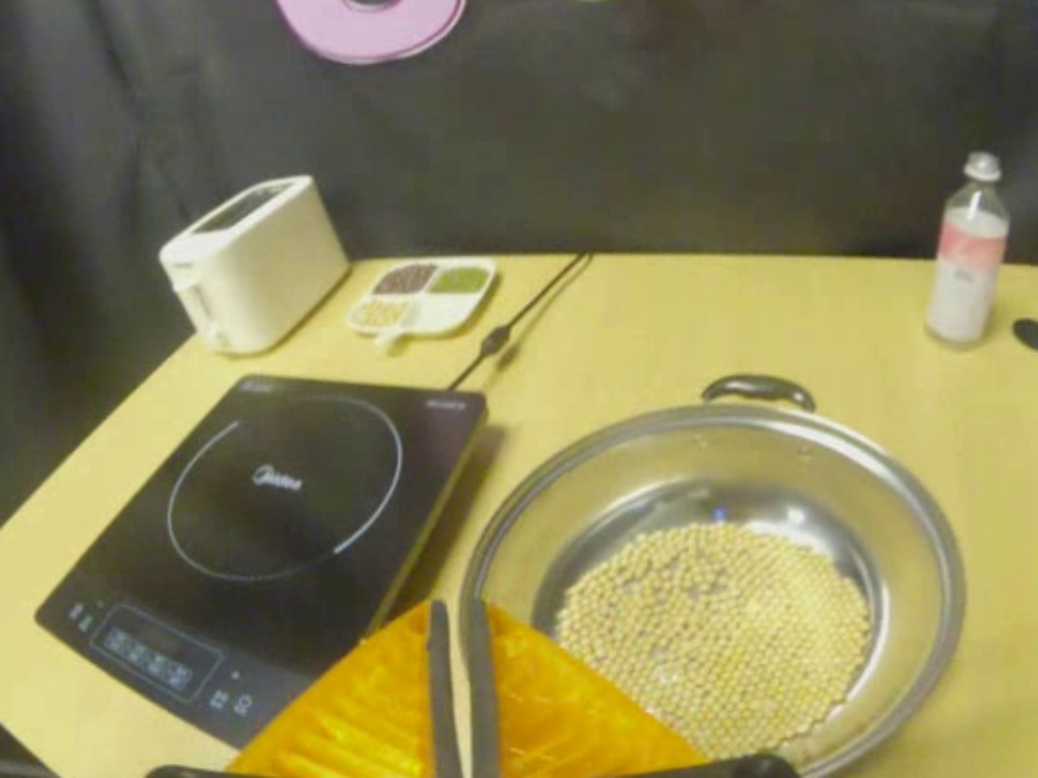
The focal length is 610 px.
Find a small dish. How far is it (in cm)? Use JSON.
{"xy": [420, 299], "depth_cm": 70.0}
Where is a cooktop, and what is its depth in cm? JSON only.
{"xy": [272, 517], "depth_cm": 39.4}
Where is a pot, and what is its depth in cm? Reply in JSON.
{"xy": [715, 574], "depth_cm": 33.8}
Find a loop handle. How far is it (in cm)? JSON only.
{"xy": [757, 389], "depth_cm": 43.6}
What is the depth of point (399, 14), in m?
0.570
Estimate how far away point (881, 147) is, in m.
0.470
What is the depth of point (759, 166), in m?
0.551
